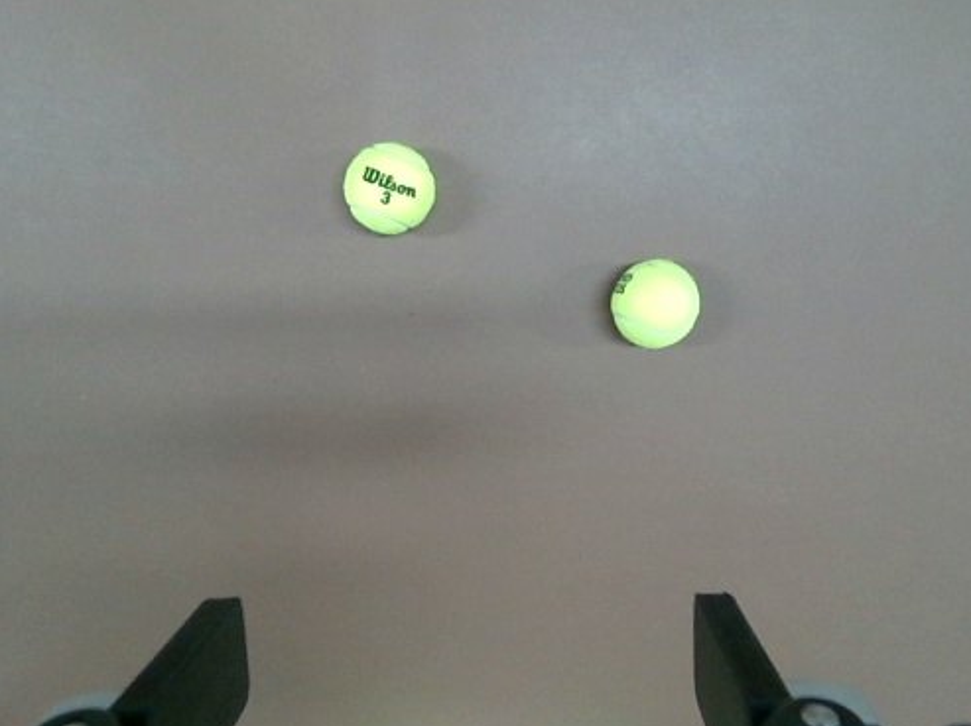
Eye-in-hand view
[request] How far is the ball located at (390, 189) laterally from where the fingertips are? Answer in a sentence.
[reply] To be in line with the ball located at (390, 189), the fingertips should slide 0.080 m left.
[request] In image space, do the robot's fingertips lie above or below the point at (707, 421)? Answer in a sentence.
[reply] The robot's fingertips appear below the point at (707, 421) in the frame.
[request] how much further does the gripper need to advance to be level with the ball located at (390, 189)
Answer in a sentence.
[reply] The forward distance from the fingertips along the gripper's axis to the ball located at (390, 189) is 0.410 m.
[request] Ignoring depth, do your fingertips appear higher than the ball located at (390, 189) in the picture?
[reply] No.
